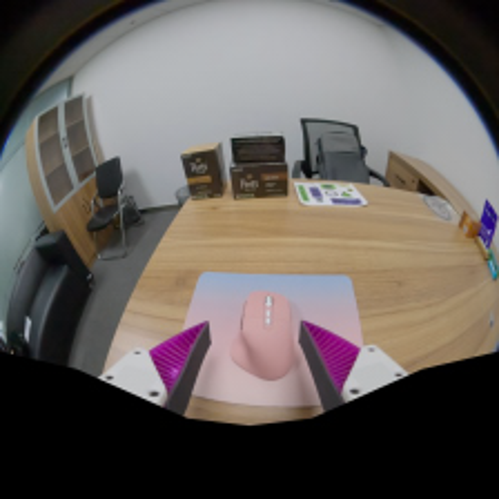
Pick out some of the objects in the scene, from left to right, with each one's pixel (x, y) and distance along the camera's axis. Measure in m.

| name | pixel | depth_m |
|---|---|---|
| black chair | [110, 201] | 1.791 |
| black backpack | [132, 217] | 1.946 |
| black and brown box | [203, 165] | 0.481 |
| black and brown box | [248, 179] | 0.484 |
| pink computer mouse | [263, 346] | 0.201 |
| black and brown box | [266, 145] | 0.435 |
| pink and blue mousepad | [328, 304] | 0.269 |
| black chair | [335, 150] | 0.987 |

